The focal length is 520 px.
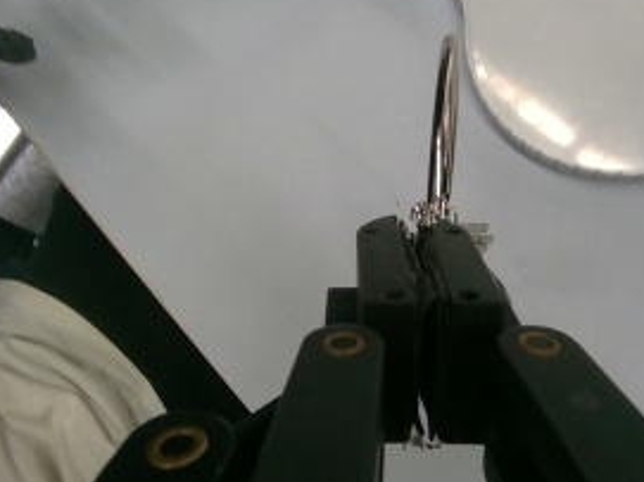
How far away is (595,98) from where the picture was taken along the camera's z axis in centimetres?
25.0

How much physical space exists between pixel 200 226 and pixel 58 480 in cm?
22.7

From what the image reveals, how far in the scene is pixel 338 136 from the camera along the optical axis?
1.041 ft

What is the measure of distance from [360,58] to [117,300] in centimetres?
29.3

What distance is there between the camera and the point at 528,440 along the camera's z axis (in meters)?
0.06

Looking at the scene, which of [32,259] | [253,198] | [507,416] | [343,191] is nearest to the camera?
[507,416]

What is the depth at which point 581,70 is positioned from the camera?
0.833 feet

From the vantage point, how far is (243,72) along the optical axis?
1.139ft

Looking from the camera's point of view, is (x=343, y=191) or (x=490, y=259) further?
(x=343, y=191)

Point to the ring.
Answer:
(443, 112)

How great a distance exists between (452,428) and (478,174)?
22.4 centimetres

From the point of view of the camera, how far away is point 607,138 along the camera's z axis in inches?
9.71

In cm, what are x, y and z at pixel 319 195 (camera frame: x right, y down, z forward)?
(-0.1, -2.8, 32.0)

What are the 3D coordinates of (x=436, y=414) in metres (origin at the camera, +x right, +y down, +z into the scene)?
(0.018, 0.028, 0.082)

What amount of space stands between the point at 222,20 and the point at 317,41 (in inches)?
2.97

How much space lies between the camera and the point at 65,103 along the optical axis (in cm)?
40.6

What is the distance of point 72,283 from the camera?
18.62 inches

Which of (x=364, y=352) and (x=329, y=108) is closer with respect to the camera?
(x=364, y=352)
